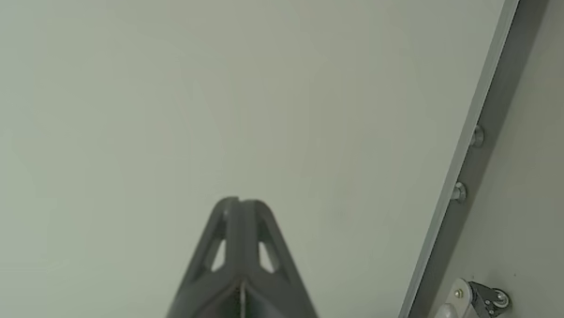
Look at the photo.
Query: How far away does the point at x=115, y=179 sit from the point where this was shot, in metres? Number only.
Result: 0.666
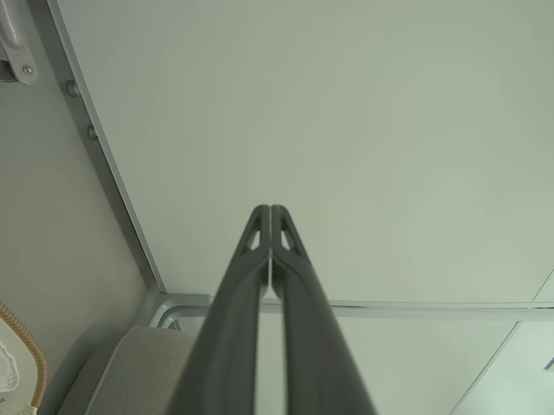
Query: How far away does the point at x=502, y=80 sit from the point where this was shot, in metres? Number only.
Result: 0.483
